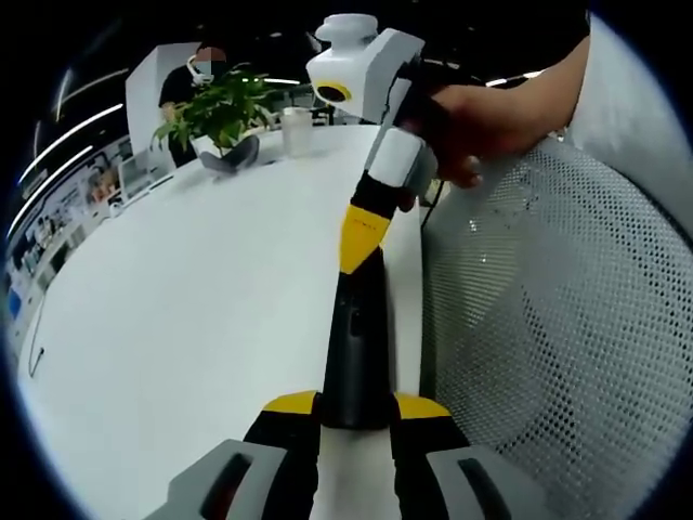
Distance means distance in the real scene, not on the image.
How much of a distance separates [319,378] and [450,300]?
11.1 centimetres

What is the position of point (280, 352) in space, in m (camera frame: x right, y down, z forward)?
(-0.054, 0.052, 0.149)

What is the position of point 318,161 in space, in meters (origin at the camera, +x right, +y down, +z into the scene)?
(-0.095, -0.280, 0.496)

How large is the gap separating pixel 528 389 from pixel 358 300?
11.9cm

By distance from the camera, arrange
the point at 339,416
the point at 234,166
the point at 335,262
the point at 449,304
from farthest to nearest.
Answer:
1. the point at 234,166
2. the point at 335,262
3. the point at 449,304
4. the point at 339,416

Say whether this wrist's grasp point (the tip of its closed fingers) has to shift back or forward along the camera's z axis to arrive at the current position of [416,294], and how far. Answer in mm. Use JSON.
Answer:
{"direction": "forward", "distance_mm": 58}

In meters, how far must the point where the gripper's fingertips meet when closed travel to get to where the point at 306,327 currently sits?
0.056

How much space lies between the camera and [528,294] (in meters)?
0.101

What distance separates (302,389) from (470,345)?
0.111 metres

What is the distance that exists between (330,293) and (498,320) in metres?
0.131

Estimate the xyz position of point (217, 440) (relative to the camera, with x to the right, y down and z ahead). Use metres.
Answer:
(-0.089, 0.103, 0.097)

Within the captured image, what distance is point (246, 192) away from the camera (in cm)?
37.1

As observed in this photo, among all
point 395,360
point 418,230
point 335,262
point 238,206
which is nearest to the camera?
point 395,360

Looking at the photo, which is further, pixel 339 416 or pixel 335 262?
pixel 335 262

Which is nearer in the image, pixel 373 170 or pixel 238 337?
pixel 373 170

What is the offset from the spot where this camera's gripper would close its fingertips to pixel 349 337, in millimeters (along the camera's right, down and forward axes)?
(-3, -15, 11)

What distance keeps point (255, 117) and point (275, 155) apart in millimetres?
147

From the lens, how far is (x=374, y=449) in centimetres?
10.1

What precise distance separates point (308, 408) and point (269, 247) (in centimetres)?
19.4

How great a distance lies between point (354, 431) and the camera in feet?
0.358

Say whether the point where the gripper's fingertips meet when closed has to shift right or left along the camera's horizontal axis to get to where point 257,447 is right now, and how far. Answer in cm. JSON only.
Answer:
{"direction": "left", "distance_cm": 3.2}

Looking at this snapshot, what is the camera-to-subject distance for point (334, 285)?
19.7cm

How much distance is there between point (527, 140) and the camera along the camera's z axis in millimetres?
102

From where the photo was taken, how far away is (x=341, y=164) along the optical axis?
0.475 meters

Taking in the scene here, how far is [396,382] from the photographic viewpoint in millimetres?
130

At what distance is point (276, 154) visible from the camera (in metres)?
0.603
